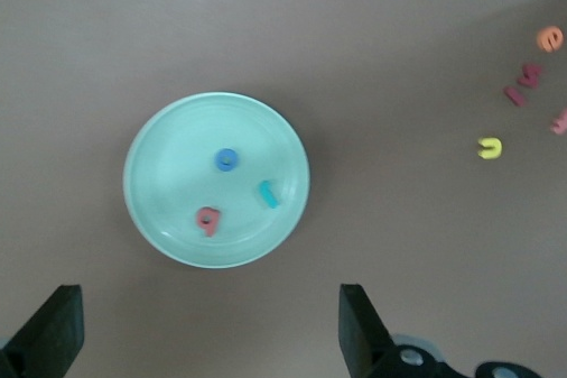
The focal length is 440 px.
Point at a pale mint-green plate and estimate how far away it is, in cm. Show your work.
Location: (175, 180)
Opposite edges: (123, 180), (308, 180)
Span in the image = 308 − 123 = 185 px
Real span ≈ 19.8 cm
Distance = focal length × real span ÷ span in the image = 440 × 19.8 ÷ 185 = 47.1 cm
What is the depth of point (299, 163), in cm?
47.4
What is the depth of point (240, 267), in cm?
51.5
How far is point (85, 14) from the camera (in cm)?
44.9
